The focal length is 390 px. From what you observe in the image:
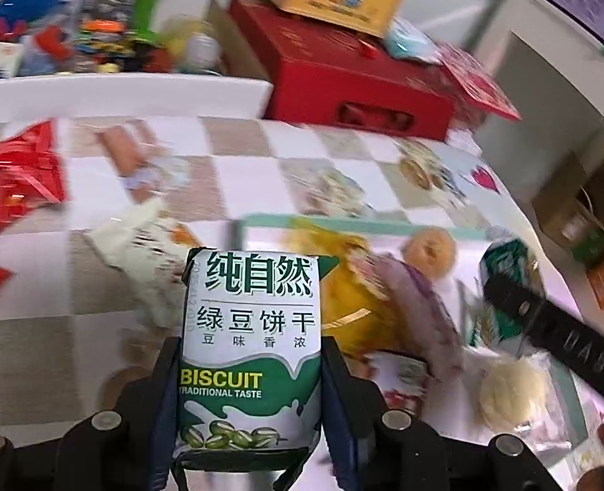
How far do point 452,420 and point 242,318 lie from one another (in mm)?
228

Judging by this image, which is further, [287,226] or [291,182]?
[291,182]

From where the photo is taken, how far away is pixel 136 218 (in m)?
0.25

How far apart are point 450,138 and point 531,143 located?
92.0 centimetres

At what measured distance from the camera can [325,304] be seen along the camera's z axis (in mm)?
242

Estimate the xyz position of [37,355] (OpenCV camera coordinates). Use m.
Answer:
(-0.151, 0.065, 0.182)

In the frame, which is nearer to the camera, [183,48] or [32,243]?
[32,243]

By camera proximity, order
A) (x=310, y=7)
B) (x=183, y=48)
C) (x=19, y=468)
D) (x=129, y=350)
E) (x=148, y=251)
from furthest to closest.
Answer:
1. (x=310, y=7)
2. (x=183, y=48)
3. (x=148, y=251)
4. (x=129, y=350)
5. (x=19, y=468)

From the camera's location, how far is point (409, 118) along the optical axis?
1.862 feet

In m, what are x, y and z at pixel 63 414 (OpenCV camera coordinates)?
(-0.127, 0.094, 0.170)

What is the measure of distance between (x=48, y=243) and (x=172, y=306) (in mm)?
102

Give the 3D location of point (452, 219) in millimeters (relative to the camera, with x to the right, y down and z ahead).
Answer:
(169, -29, 414)

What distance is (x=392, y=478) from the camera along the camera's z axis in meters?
0.07

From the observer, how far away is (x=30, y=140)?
20.3 cm

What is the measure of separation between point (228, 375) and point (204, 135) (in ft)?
0.93

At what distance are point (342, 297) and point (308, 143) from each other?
20.4 centimetres

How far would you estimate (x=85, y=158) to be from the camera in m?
0.27

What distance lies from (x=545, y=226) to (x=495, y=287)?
1687mm

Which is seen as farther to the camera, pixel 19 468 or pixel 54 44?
pixel 54 44

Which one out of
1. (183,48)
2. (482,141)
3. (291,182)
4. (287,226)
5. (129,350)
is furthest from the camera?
(482,141)

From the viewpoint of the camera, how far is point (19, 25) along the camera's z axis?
14.01 inches

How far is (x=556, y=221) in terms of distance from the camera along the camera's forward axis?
1.50 meters

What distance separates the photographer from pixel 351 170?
39.4 cm
